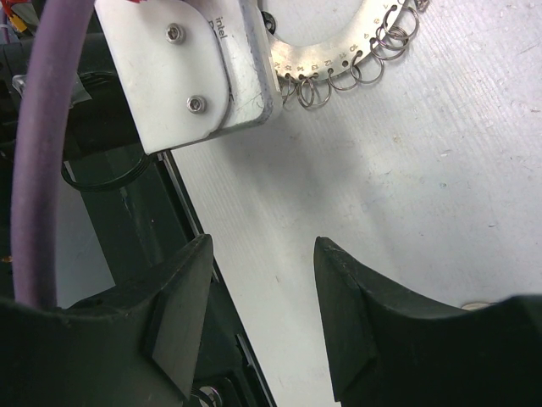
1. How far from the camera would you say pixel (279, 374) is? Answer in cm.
30.2 cm
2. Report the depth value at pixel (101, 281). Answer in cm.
41.2 cm
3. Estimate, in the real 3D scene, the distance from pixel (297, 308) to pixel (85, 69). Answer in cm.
22.9 cm
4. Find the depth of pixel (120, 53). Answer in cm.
9.8 cm
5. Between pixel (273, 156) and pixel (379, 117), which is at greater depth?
pixel (273, 156)
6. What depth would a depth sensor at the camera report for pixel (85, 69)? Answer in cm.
14.8 cm
